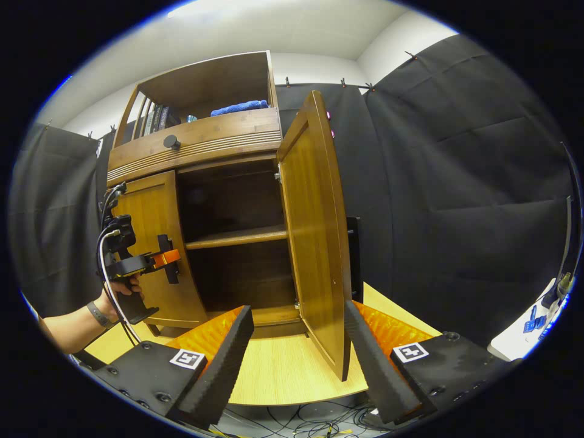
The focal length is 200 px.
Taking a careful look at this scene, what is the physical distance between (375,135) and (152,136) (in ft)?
3.701

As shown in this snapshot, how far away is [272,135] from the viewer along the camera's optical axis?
1.530ft

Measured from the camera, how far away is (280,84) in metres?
1.003

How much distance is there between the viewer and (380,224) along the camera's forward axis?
101.9 centimetres

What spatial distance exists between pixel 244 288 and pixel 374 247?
73.7 centimetres

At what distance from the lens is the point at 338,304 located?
0.698 feet

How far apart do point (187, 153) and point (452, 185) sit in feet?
3.467

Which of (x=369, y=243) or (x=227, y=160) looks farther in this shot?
(x=369, y=243)

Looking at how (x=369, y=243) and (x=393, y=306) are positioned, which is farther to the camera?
(x=369, y=243)

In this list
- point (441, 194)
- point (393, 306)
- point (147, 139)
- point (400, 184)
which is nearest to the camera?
point (147, 139)

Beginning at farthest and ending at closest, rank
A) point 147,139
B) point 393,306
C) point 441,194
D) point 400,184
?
point 400,184 → point 441,194 → point 393,306 → point 147,139

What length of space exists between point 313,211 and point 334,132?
95.1 centimetres

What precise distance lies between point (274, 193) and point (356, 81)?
117.2 cm

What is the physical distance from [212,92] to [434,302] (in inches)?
66.20

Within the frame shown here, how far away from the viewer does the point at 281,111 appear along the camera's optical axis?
98.7 centimetres

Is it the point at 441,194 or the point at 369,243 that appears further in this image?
the point at 369,243

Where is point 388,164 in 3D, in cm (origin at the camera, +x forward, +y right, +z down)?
(98.4, 55.5, -35.9)

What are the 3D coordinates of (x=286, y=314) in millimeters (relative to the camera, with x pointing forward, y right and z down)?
(569, -17, 354)

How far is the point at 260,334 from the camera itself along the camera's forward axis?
1.884 feet

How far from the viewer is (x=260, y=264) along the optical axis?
0.870m

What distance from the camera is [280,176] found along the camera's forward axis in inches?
18.61

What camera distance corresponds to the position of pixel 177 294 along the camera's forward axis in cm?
46.5

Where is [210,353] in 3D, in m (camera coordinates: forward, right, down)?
(0.068, -0.041, 0.076)
